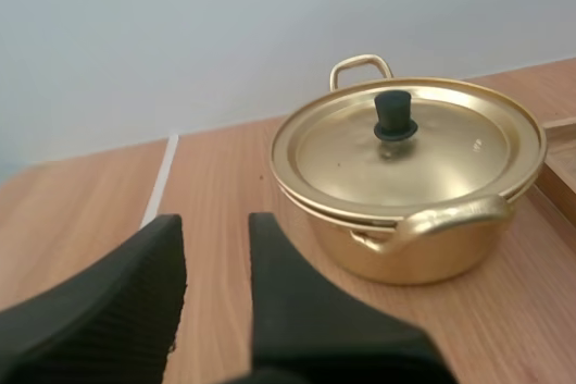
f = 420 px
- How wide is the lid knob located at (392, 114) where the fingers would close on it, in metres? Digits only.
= 0.020
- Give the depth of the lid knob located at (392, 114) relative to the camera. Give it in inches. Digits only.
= 10.5
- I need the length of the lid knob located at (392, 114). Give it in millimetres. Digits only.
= 31
